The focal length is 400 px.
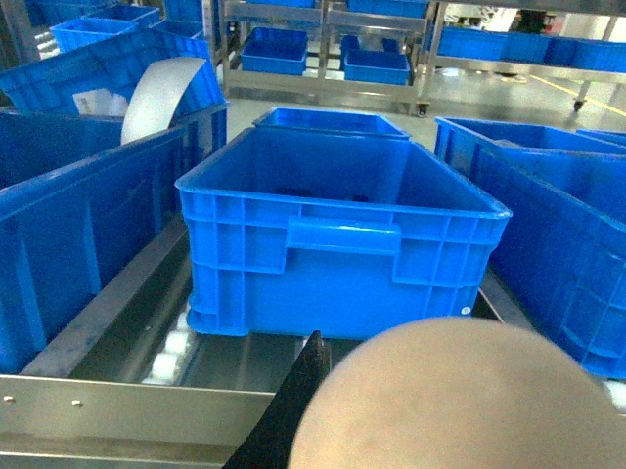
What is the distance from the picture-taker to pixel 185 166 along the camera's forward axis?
74.3cm

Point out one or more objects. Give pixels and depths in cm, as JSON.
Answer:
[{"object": "beige tray", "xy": [461, 401], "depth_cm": 7.0}]

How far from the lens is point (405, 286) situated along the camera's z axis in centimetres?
39.3

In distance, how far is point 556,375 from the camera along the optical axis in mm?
76

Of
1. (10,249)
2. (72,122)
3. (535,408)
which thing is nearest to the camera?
(535,408)

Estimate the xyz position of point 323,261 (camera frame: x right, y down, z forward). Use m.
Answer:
(0.002, 0.017, 0.381)

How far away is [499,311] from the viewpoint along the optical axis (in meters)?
0.473

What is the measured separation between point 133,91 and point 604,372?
81.7 cm

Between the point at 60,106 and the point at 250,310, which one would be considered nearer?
the point at 250,310

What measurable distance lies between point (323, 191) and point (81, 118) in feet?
1.484

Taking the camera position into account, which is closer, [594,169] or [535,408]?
[535,408]

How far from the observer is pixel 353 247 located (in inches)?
13.91

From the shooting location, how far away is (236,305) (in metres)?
0.402

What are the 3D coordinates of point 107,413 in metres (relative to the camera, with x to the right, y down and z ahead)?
(-0.187, 0.149, 0.340)

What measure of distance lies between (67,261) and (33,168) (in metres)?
0.442

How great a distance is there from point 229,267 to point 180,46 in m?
0.667

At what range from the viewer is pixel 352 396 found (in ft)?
0.249

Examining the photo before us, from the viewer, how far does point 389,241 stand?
0.352m
